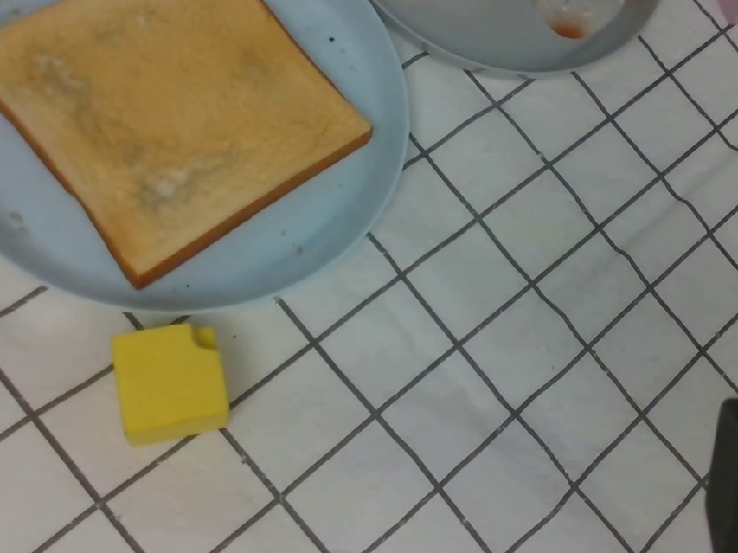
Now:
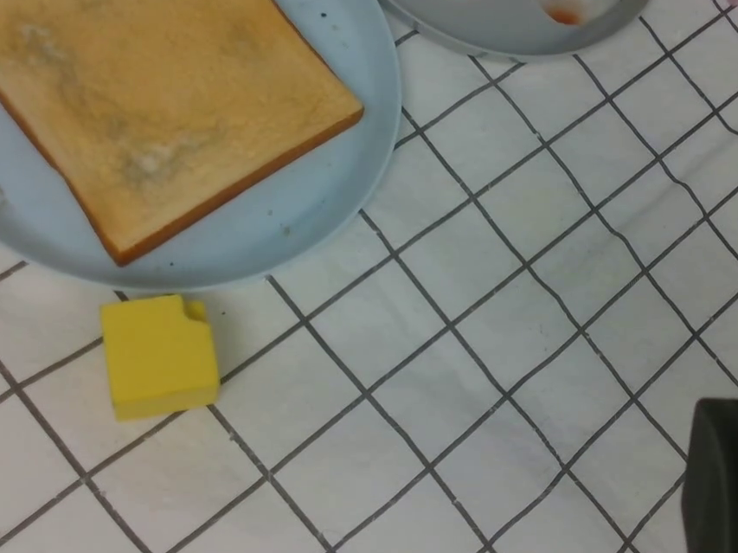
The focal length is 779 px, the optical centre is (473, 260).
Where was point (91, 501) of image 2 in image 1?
[106, 526]
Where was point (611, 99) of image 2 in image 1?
[612, 119]
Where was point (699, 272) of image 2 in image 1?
[704, 288]
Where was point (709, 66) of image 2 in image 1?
[709, 84]
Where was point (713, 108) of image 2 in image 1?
[714, 125]
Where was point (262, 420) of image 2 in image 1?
[274, 441]
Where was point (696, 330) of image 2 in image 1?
[702, 346]
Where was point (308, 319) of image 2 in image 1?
[317, 341]
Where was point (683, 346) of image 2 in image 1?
[689, 362]
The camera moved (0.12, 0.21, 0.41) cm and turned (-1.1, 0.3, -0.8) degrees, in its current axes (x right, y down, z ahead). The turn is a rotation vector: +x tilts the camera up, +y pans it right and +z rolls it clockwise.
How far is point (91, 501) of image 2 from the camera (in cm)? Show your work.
Match in image 1: (106, 526)
Lens distortion: small
With the camera's turn undone = (106, 526) rotated by (1.1, -0.3, 0.8) degrees = (100, 505)
Shift in x = 100 − 91 = 9 px, too small to triangulate
Depth ≈ 28.8 cm
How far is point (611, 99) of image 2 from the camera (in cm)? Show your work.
Match in image 1: (612, 119)
Lens distortion: small
With the camera's turn undone = (612, 119) rotated by (1.1, -0.3, 0.8) degrees = (610, 106)
Shift in y = 106 − 99 = 7 px, too small to triangulate
Depth ≈ 41.5 cm
